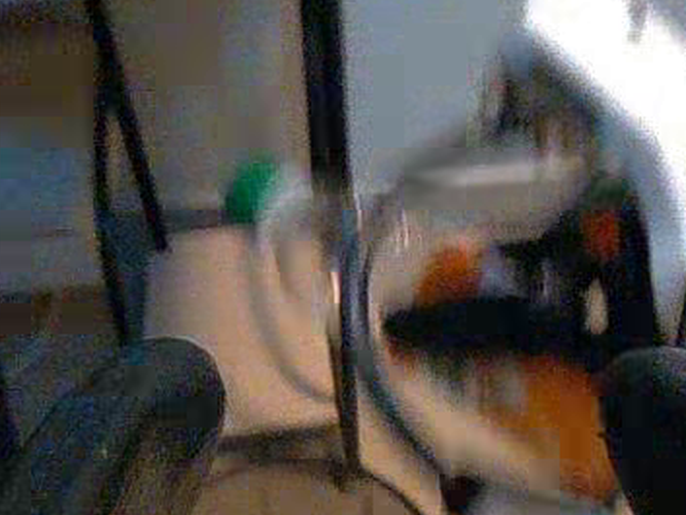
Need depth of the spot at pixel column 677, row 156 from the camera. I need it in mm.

170mm

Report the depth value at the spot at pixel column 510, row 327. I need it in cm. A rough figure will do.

20cm

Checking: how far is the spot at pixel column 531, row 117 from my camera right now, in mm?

187mm

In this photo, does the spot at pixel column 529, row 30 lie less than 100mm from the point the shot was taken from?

no

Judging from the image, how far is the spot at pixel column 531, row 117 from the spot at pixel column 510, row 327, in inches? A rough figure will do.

2in

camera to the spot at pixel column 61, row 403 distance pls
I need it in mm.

78mm

